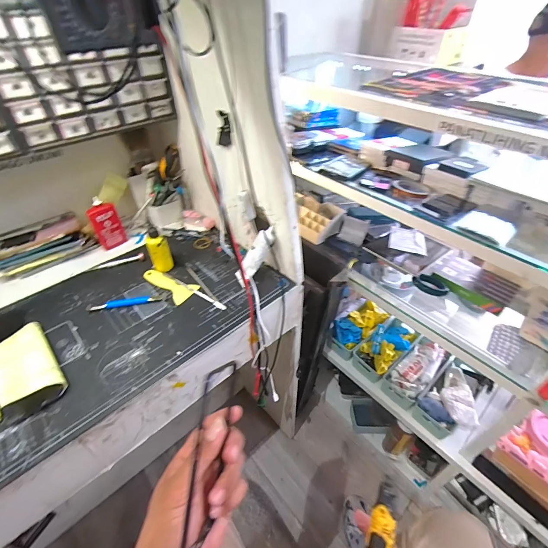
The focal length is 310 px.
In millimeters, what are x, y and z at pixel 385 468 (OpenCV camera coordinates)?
(376, 654, 1031)

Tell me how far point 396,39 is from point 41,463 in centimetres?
126.4

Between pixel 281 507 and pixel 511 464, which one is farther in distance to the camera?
pixel 281 507

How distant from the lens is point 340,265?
792 mm

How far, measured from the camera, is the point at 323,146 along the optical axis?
0.88 metres

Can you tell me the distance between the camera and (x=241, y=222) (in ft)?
2.19

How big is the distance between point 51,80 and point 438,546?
3.118 ft

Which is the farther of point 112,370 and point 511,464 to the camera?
point 511,464

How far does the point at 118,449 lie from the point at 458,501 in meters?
0.98

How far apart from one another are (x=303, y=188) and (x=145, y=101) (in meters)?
0.59

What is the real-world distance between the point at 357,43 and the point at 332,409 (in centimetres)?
130.4

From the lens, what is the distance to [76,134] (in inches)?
21.39

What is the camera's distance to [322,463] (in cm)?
102.5

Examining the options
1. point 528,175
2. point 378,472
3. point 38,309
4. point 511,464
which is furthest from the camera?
point 378,472

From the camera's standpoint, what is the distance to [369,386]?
3.121 ft

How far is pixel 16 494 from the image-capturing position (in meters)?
0.37

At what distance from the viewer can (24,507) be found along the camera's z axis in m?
0.38

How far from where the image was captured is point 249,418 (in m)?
1.12

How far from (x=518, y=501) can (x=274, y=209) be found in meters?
0.89

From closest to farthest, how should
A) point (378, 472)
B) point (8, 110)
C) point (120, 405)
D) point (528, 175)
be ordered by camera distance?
point (120, 405) < point (8, 110) < point (528, 175) < point (378, 472)

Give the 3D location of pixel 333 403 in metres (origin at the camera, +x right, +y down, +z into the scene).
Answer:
(0.227, 0.493, 1.170)

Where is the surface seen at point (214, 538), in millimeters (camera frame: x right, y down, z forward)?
(-56, 246, 285)

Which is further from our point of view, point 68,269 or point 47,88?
point 68,269
